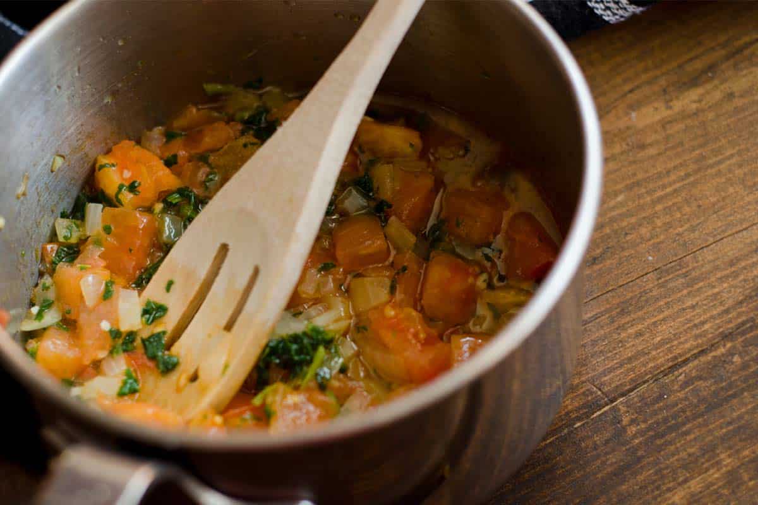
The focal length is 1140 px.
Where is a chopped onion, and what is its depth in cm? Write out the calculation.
Position in the image: (98, 387)
Edge pixels: (71, 394), (120, 383)
Span in pixels = sqrt((120 - 71)**2 + (394 - 383)**2) = 50 px
True span ~ 1.4 cm
Depth = focal length * true span / span in pixels = 1140 * 1.4 / 50 = 31.9 cm
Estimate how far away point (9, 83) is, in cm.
31.1
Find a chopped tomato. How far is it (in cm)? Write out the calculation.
Position in the image: (403, 345)
Edge pixels: (367, 322), (443, 371)
Span in pixels = sqrt((443 - 367)**2 + (371 - 322)**2) = 90 px
True span ~ 2.6 cm
Depth = focal length * true span / span in pixels = 1140 * 2.6 / 90 = 32.9 cm
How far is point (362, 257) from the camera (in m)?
0.349
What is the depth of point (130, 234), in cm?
35.1
